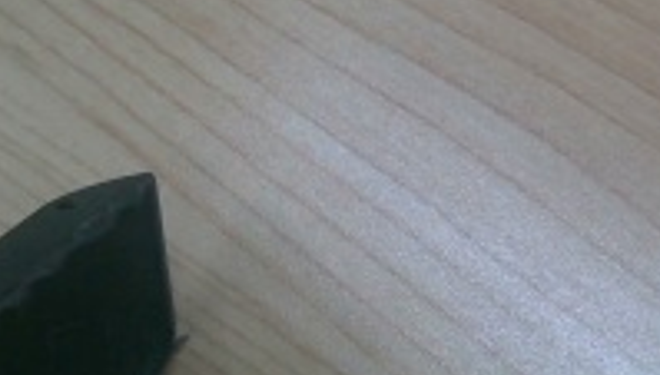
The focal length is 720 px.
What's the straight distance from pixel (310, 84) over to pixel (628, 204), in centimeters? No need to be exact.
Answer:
5 cm
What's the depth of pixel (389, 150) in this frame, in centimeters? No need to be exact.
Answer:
11 cm
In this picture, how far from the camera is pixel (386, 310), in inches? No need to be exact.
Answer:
4 in
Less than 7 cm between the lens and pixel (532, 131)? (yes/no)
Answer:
no
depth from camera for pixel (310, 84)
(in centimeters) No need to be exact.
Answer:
12 cm
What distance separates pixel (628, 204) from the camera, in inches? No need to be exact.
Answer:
4 in
